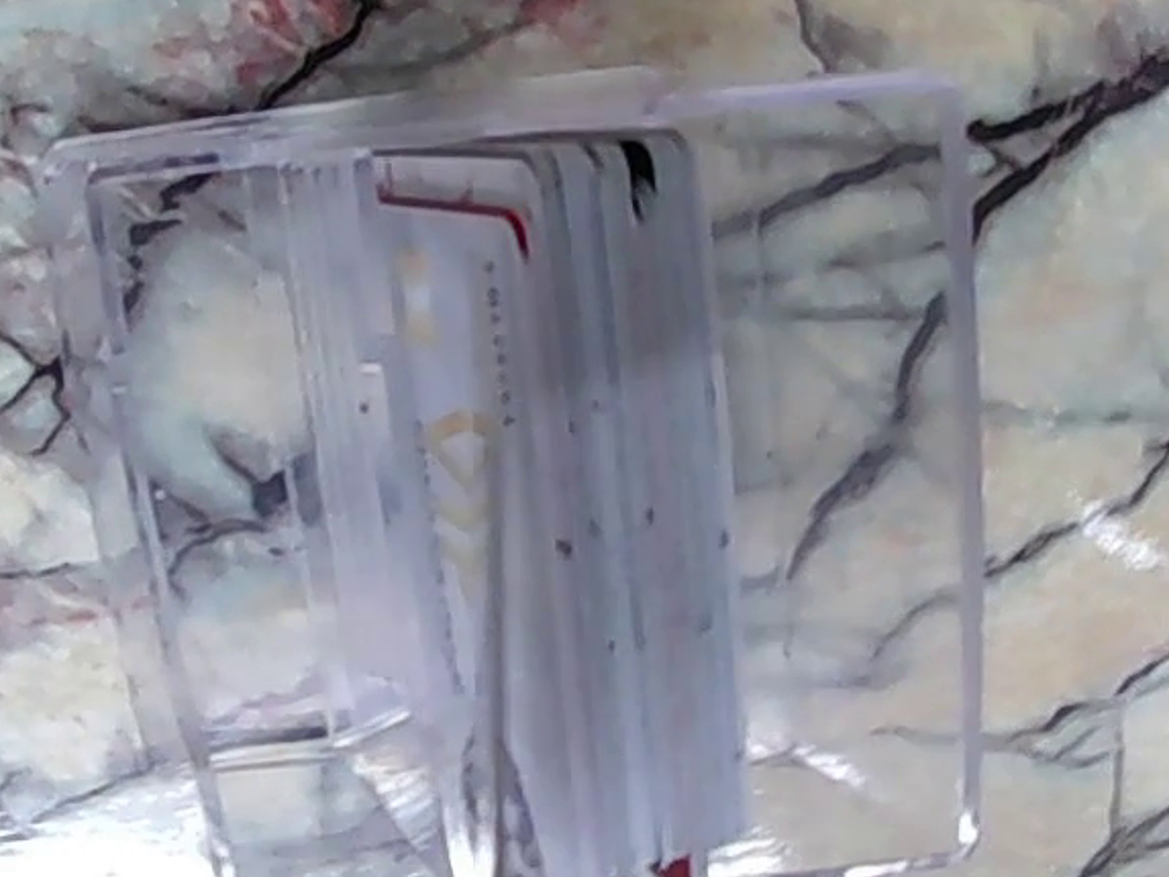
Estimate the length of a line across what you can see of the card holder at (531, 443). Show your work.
Physical span ≈ 14.5 cm
Opposite edges: (103, 552), (979, 452)
Apparent span = sqrt((979 - 103)^2 + (552 - 452)^2) = 882 px
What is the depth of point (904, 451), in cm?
21.9
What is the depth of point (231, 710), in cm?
21.4
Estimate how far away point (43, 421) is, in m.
0.206
